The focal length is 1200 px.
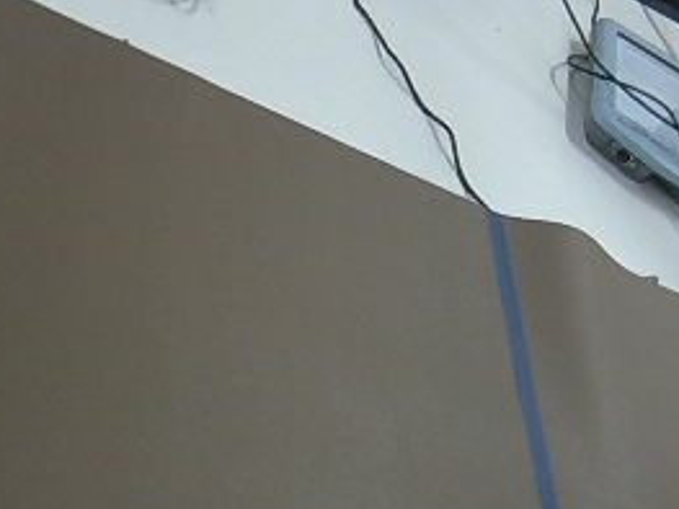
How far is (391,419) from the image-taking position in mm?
530

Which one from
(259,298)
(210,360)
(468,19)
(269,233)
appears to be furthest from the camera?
(468,19)

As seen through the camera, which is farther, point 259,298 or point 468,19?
point 468,19

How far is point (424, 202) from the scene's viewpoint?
0.67 m

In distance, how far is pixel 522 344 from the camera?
622mm

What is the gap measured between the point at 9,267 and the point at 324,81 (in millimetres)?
480

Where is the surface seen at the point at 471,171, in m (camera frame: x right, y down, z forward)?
(0.101, -0.063, 0.943)

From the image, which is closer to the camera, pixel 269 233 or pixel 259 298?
pixel 259 298

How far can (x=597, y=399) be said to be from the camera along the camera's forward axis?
624 mm

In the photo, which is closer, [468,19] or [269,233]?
[269,233]

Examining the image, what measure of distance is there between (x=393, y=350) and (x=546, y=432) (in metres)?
0.09

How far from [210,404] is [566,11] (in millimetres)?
900

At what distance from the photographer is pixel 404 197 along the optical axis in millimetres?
660

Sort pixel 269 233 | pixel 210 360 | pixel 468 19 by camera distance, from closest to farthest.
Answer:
pixel 210 360
pixel 269 233
pixel 468 19

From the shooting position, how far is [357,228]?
2.019 feet

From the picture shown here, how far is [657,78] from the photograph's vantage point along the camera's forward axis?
3.900 feet

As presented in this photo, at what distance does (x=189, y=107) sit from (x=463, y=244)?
6.51 inches

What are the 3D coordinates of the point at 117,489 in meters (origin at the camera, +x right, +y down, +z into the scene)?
(-0.080, 0.085, 0.424)

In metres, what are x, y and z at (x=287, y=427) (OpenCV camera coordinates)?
(-0.021, 0.071, 0.492)

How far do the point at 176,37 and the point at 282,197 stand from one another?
11.46 inches

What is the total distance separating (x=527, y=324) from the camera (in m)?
0.64

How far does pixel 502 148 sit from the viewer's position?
0.99 metres

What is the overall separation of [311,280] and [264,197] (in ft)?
0.17
